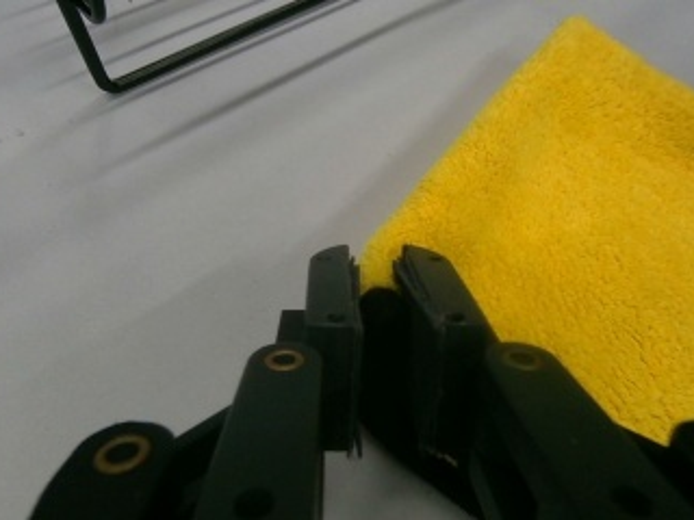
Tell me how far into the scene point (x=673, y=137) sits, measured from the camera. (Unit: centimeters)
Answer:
16.0 centimeters
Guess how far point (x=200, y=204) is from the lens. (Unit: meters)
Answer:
0.137 meters
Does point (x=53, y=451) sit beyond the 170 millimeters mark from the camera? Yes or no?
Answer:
No
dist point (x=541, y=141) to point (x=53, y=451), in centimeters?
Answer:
15.6 centimeters
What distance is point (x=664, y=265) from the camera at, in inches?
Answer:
5.1 inches
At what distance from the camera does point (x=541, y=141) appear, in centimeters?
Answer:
14.7 centimeters
